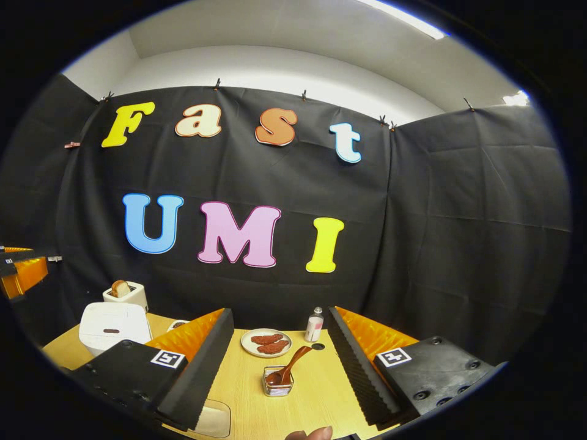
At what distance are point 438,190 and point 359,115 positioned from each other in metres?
0.756

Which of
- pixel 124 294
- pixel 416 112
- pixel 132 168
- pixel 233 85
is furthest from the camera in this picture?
pixel 416 112

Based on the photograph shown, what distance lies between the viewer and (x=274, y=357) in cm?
54.9

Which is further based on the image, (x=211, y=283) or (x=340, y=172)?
(x=340, y=172)

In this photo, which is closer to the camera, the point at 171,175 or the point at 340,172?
the point at 171,175

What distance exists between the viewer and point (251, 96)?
0.861 m

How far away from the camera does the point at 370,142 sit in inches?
42.50

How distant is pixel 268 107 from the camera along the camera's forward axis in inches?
35.21

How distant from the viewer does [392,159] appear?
3.553 ft

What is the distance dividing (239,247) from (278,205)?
0.916 ft

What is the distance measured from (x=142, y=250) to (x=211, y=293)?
41.4 centimetres

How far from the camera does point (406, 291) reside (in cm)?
78.3

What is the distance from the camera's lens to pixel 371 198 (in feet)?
3.360

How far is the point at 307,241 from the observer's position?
35.77 inches

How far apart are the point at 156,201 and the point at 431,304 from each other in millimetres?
1368

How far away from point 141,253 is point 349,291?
108.1cm

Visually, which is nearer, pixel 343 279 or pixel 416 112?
pixel 343 279

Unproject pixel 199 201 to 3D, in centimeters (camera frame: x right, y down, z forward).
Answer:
(-41.9, -9.4, 79.8)

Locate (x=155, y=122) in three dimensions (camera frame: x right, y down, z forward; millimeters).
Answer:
(-728, -609, 726)

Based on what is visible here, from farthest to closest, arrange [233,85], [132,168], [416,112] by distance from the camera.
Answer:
1. [416,112]
2. [233,85]
3. [132,168]

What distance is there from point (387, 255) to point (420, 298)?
1.098 feet

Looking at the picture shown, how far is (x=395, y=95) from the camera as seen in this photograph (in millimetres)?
1274

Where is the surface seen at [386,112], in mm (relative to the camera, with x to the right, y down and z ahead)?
(757, -966, 1205)
